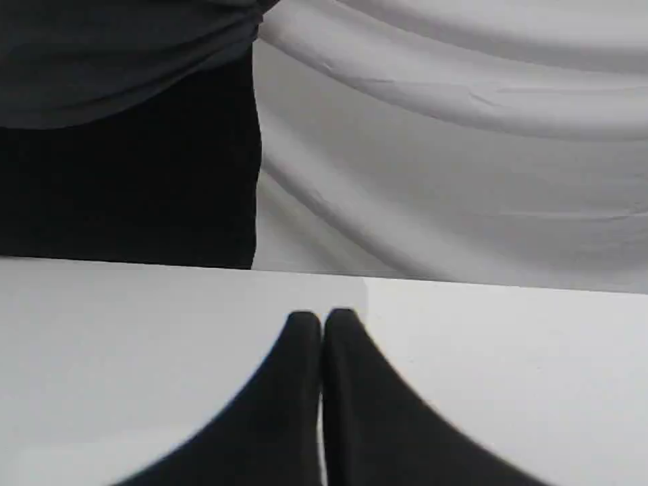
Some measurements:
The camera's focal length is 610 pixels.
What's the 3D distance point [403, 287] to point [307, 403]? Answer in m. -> 0.630 meters.
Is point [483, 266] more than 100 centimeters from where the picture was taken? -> Yes.
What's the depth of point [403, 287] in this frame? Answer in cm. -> 70.5 centimeters.
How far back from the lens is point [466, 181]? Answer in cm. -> 126.1 centimeters.
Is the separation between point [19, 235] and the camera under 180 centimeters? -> Yes.
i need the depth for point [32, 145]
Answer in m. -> 0.712 meters.
